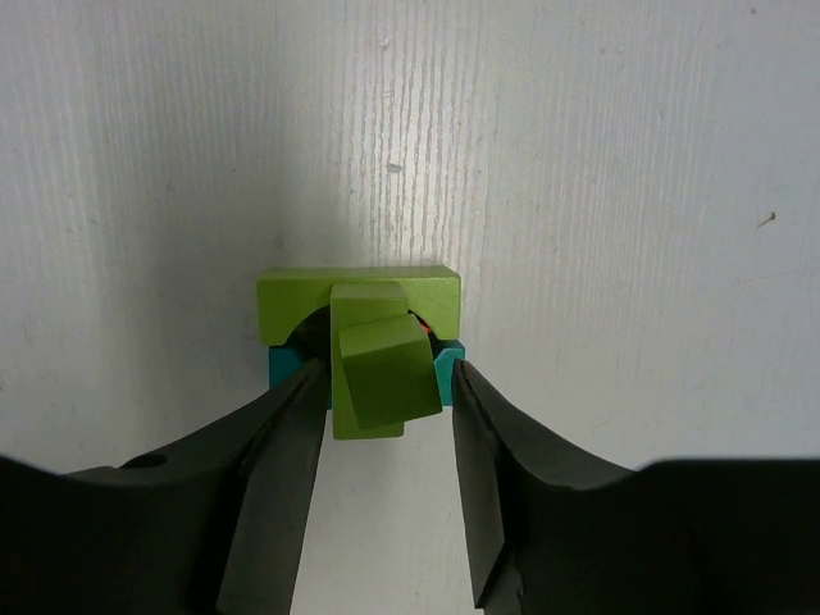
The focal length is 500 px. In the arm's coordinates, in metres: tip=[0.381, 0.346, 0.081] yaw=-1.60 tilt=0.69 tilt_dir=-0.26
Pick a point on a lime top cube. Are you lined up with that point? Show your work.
Lime top cube: pixel (381, 376)
Going straight down, the gripper lands at: (389, 370)
Offset right in the picture ≈ -0.004 m
Offset up in the picture ≈ 0.002 m
Picture right, in the arm's axes = (cos(yaw), sin(yaw)) = (cos(-1.60), sin(-1.60)) = (-0.029, -1.000)
Picture up, in the arm's axes = (-sin(yaw), cos(yaw)) = (1.000, -0.029)
Move = offset right × picture right + offset up × picture up = -0.004 × (-0.029, -1.000) + 0.002 × (1.000, -0.029) = (0.002, 0.004) m
Target = tip + move = (0.381, 0.346) + (0.002, 0.004) = (0.383, 0.350) m
Length of the move = √(0.002² + 0.004²) = 0.004 m
Lined up (within 0.02 m)? 0.004 < 0.02, so yes
